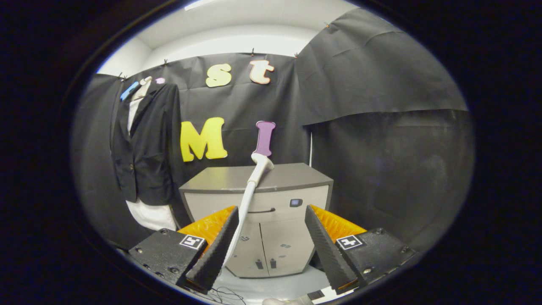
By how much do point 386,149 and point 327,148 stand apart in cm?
41.5

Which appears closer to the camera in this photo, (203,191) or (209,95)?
(203,191)

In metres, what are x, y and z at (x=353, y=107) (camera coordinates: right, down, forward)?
(0.329, -0.226, 0.471)

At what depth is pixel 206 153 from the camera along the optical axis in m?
0.851

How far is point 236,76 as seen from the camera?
2.709ft

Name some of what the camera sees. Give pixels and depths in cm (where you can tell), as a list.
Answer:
- grey cabinet (275, 178): 49.0 cm
- white shirt (152, 215)
- drawer handle (261, 211): 40.9 cm
- black jacket (146, 144)
- white garment steamer wand (254, 181): 39.0 cm

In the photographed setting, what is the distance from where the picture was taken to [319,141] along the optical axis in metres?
0.874

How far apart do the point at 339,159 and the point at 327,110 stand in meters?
0.309

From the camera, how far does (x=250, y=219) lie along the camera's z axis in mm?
409

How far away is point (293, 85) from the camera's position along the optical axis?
3.005ft

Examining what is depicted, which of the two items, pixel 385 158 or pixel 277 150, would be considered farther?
pixel 277 150

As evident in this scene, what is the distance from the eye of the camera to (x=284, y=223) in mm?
431

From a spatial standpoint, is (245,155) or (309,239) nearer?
(309,239)

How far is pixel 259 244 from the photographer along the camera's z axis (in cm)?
43.4

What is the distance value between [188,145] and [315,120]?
33.82 inches

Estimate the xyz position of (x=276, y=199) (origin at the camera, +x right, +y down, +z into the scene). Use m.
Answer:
(0.004, 0.162, 0.409)

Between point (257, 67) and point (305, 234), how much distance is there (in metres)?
1.229

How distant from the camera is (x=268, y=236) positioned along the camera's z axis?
432 mm
